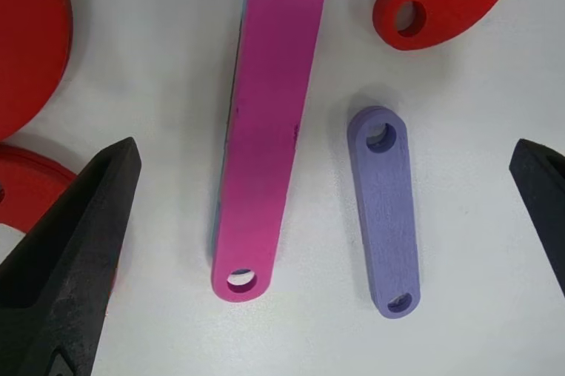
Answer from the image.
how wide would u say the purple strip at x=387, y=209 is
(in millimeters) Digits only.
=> 20
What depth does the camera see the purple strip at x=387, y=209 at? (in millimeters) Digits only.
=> 164
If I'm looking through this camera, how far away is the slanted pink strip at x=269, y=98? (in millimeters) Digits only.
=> 135
